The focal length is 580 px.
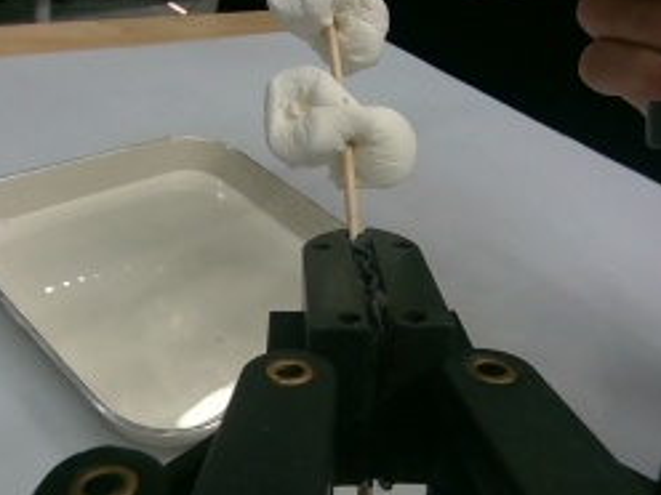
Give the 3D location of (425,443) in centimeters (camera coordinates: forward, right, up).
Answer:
(8.2, 1.3, -2.8)

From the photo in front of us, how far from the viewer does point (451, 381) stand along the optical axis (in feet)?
0.238

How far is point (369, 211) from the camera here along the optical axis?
13.45 inches

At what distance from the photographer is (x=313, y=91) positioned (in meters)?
0.139

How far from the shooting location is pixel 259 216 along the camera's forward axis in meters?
0.302

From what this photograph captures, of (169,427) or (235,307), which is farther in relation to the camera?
(235,307)

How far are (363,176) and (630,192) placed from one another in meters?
0.398

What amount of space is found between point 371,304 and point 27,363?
0.160 meters

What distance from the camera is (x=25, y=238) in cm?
24.1

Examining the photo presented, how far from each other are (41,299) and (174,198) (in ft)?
0.308

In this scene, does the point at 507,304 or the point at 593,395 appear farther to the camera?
the point at 507,304

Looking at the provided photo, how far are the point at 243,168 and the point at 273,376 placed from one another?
0.249 metres

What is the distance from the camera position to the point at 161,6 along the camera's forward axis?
89.72 inches

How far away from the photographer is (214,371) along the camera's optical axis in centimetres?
21.5

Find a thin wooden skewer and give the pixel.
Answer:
[350,203]

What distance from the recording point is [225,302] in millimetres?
246

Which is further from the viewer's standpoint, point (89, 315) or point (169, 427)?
point (89, 315)

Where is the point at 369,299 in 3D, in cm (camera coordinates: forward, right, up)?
(8.8, 0.6, -0.8)
